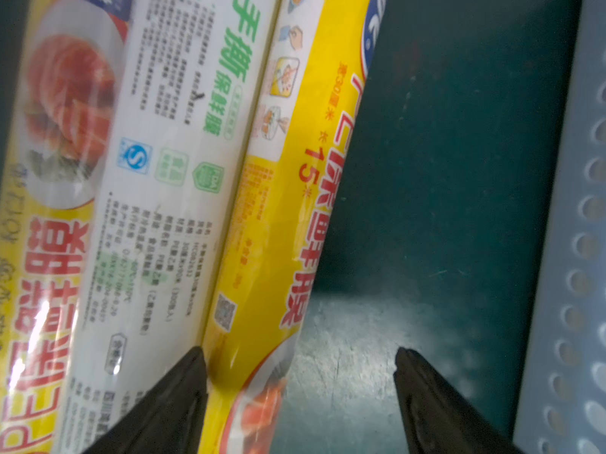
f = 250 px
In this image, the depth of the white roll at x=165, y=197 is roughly 8 centimetres.
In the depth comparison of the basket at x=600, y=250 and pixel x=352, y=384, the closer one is the basket at x=600, y=250.
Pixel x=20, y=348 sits 9 centimetres from the camera.
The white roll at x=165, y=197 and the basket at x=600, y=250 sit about 16 centimetres from each other.
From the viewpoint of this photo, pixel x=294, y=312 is 9 centimetres away.
